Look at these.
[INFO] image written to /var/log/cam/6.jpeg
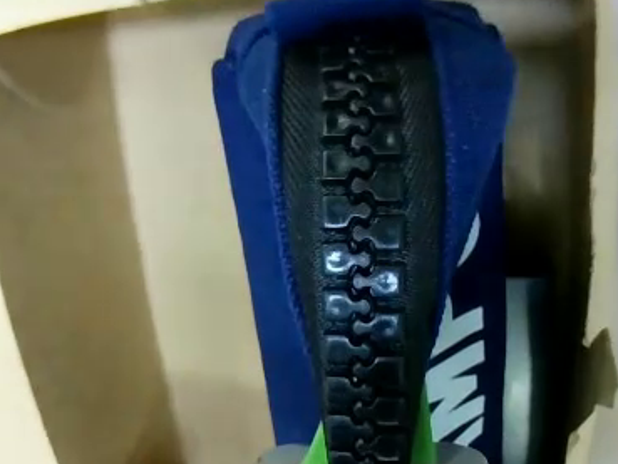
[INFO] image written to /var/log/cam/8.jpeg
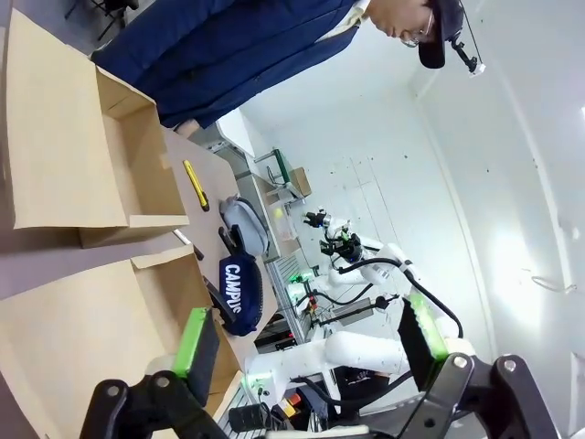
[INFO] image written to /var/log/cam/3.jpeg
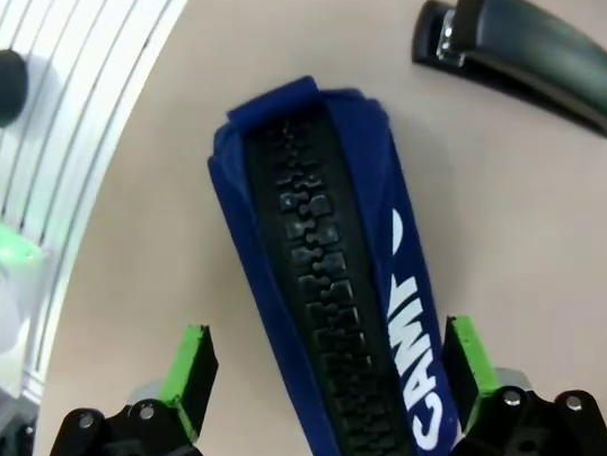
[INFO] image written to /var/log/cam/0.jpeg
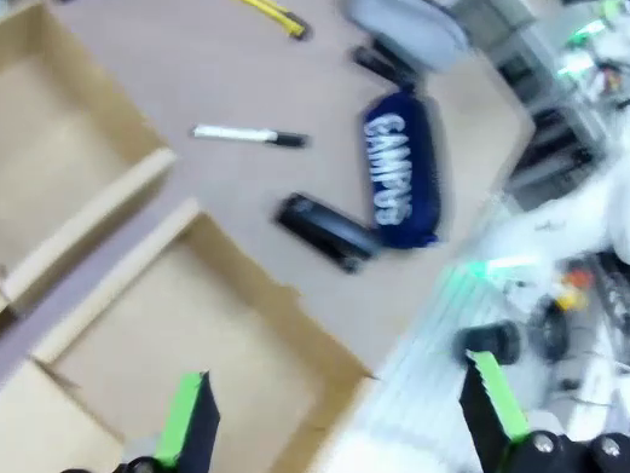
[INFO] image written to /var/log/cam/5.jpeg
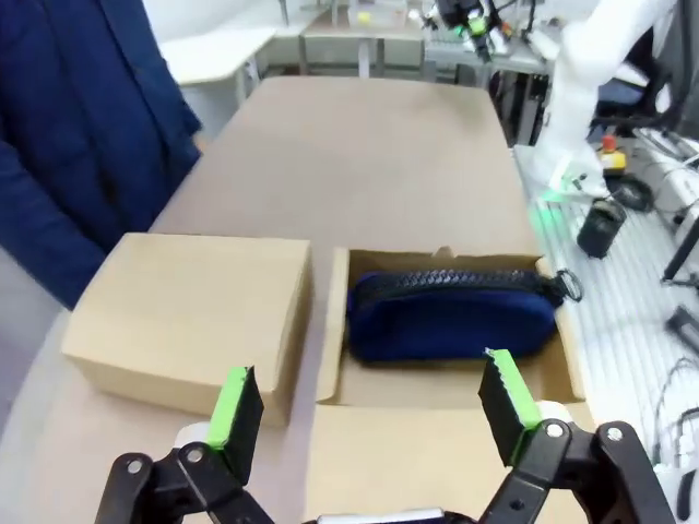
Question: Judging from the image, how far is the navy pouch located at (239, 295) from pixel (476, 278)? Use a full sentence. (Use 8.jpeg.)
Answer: The navy pouch located at (239, 295) and pixel (476, 278) sit about 306.8 cm from each other.

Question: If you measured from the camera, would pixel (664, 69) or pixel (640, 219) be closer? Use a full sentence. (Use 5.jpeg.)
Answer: Depth-wise, of pixel (664, 69) and pixel (640, 219), the nearer is pixel (640, 219).

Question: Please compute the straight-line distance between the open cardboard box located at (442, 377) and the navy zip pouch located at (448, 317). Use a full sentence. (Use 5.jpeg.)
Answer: As the crow flies, the open cardboard box located at (442, 377) to the navy zip pouch located at (448, 317) is 8.4 cm.

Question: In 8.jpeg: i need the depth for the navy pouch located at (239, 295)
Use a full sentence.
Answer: The estimated depth of the navy pouch located at (239, 295) from the camera is 77.1 cm.

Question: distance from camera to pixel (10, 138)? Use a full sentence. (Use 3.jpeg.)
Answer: In camera coordinates, pixel (10, 138) has a depth of 33.2 cm.

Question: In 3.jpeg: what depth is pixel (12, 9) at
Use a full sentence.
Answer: The range from the camera to pixel (12, 9) is 29.7 cm.

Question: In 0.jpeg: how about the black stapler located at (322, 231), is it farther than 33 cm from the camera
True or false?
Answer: true

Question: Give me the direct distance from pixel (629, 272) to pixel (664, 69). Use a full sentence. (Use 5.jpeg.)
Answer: The 3D distance between pixel (629, 272) and pixel (664, 69) comes to 172.9 cm.

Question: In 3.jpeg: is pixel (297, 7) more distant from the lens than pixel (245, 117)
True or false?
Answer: true

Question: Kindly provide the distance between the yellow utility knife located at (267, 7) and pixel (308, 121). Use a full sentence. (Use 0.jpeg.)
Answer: Measured point to point, the yellow utility knife located at (267, 7) and pixel (308, 121) are 19.9 cm apart.

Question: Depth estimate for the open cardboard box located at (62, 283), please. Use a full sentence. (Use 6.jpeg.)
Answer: Measured from the camera, the open cardboard box located at (62, 283) is 22.8 cm away.

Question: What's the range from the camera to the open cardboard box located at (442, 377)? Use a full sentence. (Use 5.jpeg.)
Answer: The distance between the lens and the open cardboard box located at (442, 377) is 41.2 cm.

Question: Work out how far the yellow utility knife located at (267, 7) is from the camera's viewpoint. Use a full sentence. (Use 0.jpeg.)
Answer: The z-distance from the camera to the yellow utility knife located at (267, 7) is 58.7 cm.

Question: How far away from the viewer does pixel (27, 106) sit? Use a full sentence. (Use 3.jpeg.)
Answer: Pixel (27, 106) has a depth from the camera of 32.4 cm.

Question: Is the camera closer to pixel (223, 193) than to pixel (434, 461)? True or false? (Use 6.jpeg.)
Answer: false

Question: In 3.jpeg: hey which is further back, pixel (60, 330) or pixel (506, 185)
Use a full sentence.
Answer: Checking pixel (60, 330) against pixel (506, 185), the farther from the camera turns out to be pixel (60, 330).

